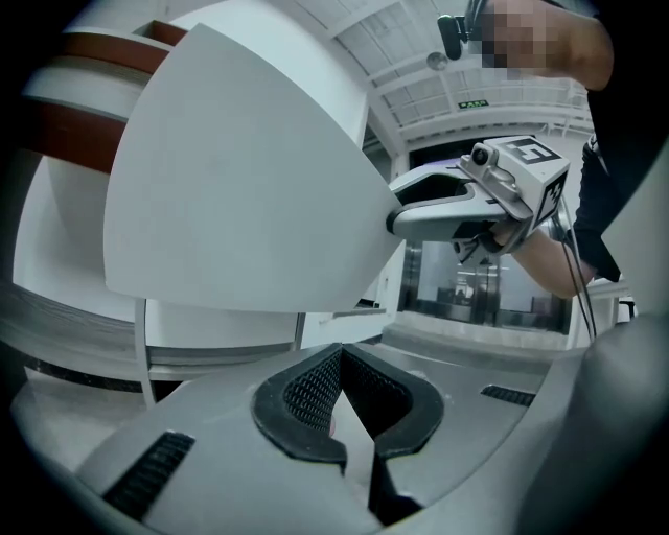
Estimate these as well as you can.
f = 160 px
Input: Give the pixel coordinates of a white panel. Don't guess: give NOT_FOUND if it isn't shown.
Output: (240, 178)
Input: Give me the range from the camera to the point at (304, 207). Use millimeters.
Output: 89 mm
